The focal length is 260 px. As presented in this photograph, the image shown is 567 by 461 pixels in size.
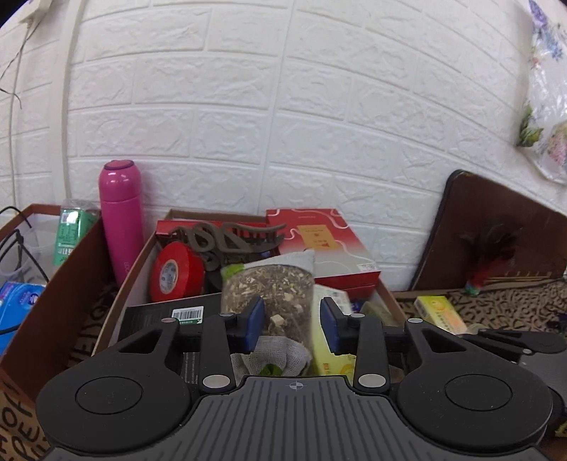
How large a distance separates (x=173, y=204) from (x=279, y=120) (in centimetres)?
19.8

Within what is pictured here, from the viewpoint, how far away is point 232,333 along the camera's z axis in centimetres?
9.8

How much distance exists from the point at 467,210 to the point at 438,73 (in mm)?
266

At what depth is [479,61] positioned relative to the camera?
1.020ft

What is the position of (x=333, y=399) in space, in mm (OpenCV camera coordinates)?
(9, 38, 55)

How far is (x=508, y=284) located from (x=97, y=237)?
92.0 centimetres

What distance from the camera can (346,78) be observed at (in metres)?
0.32

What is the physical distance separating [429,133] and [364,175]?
0.459 feet

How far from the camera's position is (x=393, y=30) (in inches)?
11.20

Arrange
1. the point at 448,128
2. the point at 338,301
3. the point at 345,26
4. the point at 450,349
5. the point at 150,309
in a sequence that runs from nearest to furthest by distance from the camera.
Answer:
1. the point at 450,349
2. the point at 150,309
3. the point at 338,301
4. the point at 345,26
5. the point at 448,128

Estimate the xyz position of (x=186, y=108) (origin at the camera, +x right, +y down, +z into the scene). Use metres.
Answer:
(-0.146, -0.180, 0.307)

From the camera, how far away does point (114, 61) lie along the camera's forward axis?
24.4 centimetres

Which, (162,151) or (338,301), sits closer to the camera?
(338,301)

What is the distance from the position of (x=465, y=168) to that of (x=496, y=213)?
0.15m

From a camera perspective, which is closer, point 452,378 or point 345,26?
point 452,378

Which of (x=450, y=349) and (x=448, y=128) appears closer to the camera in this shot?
(x=450, y=349)

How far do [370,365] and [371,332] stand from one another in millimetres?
21

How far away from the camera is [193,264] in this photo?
24.3 centimetres

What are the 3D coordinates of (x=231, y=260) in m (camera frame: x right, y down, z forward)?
(-0.061, 0.020, 0.257)

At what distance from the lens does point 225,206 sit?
0.39m

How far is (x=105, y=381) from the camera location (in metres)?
0.05

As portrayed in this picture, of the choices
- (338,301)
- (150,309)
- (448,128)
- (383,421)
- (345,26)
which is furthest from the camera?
(448,128)

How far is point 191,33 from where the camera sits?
25.4 centimetres
